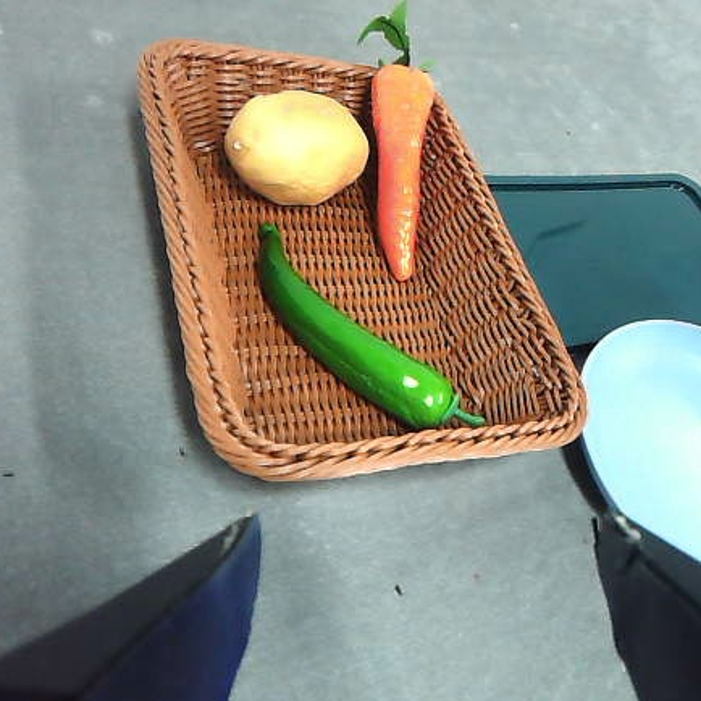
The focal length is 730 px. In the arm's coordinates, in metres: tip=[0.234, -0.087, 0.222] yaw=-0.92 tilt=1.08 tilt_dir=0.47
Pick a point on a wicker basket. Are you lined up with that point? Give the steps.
Wicker basket: at (210, 348)
Going straight down, the gripper lands: below the image
Gap right in the image ≈ -0.057 m
Gap up in the image ≈ 0.160 m
Image right, in the arm's axes = (cos(yaw), sin(yaw)) = (cos(-0.92), sin(-0.92)) = (0.606, -0.796)
Image up, in the arm's axes = (-sin(yaw), cos(yaw)) = (0.796, 0.606)
Move = gap right · image right + gap up · image up = -0.057 · (0.606, -0.796) + 0.160 · (0.796, 0.606) = (0.093, 0.142) m
Goal = tip + move = (0.234, -0.087) + (0.093, 0.142) = (0.327, 0.055) m
Length of the move = √(0.093² + 0.142²) = 0.170 m
Lined up (within 0.02 m)? 0.170 ≥ 0.02, so no
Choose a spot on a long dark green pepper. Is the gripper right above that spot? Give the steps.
Long dark green pepper: at (356, 348)
Going straight down, the gripper lands: below the image
Gap right in the image ≈ 0.011 m
Gap up in the image ≈ 0.189 m
Image right, in the arm's axes = (cos(yaw), sin(yaw)) = (cos(-0.92), sin(-0.92)) = (0.606, -0.796)
Image up, in the arm's axes = (-sin(yaw), cos(yaw)) = (0.796, 0.606)
Move = gap right · image right + gap up · image up = 0.011 · (0.606, -0.796) + 0.189 · (0.796, 0.606) = (0.157, 0.106) m
Goal = tip + move = (0.234, -0.087) + (0.157, 0.106) = (0.391, 0.019) m
Length of the move = √(0.157² + 0.106²) = 0.189 m
Lined up (within 0.02 m)? 0.189 ≥ 0.02, so no
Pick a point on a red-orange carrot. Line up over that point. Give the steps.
Red-orange carrot: at (399, 154)
Going straight down, the gripper lands: below the image
Gap right in the image ≈ 0.024 m
Gap up in the image ≈ 0.331 m
Image right, in the arm's axes = (cos(yaw), sin(yaw)) = (cos(-0.92), sin(-0.92)) = (0.606, -0.796)
Image up, in the arm's axes = (-sin(yaw), cos(yaw)) = (0.796, 0.606)
Move = gap right · image right + gap up · image up = 0.024 · (0.606, -0.796) + 0.331 · (0.796, 0.606) = (0.278, 0.181) m
Goal = tip + move = (0.234, -0.087) + (0.278, 0.181) = (0.512, 0.094) m
Length of the move = √(0.278² + 0.181²) = 0.332 m
Already lined up (within 0.02 m)? 0.332 ≥ 0.02, so no
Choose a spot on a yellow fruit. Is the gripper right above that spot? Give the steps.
Yellow fruit: at (296, 144)
Going straight down, the gripper lands: below the image
Gap right in the image ≈ -0.038 m
Gap up in the image ≈ 0.300 m
Image right, in the arm's axes = (cos(yaw), sin(yaw)) = (cos(-0.92), sin(-0.92)) = (0.606, -0.796)
Image up, in the arm's axes = (-sin(yaw), cos(yaw)) = (0.796, 0.606)
Move = gap right · image right + gap up · image up = -0.038 · (0.606, -0.796) + 0.300 · (0.796, 0.606) = (0.216, 0.212) m
Goal = tip + move = (0.234, -0.087) + (0.216, 0.212) = (0.450, 0.125) m
Length of the move = √(0.216² + 0.212²) = 0.303 m
Lined up (within 0.02 m)? 0.303 ≥ 0.02, so no
